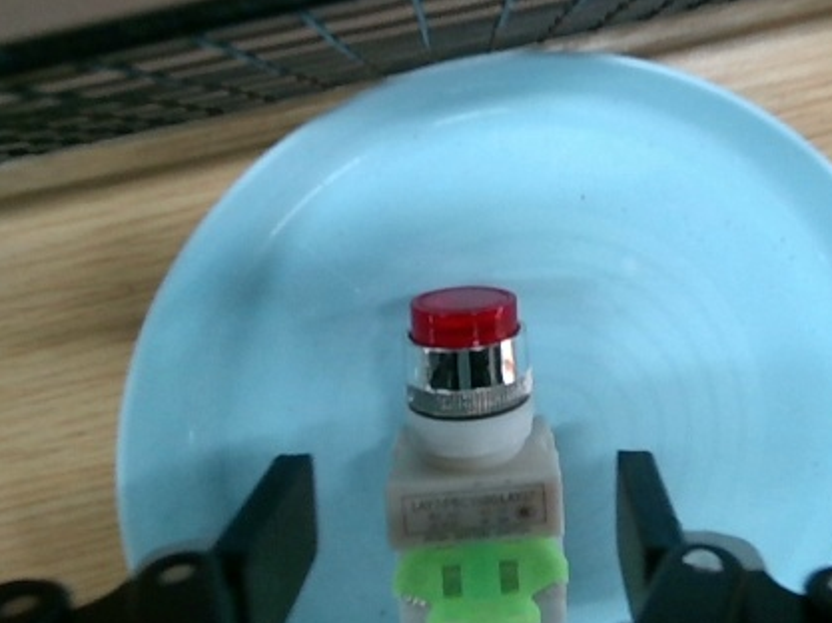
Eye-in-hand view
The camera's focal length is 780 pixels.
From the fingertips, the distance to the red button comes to 3.7 centimetres.
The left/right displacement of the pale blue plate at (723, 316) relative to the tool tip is 6.2 centimetres right.
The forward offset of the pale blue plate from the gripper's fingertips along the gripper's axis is 3.0 centimetres.
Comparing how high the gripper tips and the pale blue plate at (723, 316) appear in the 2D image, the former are lower.
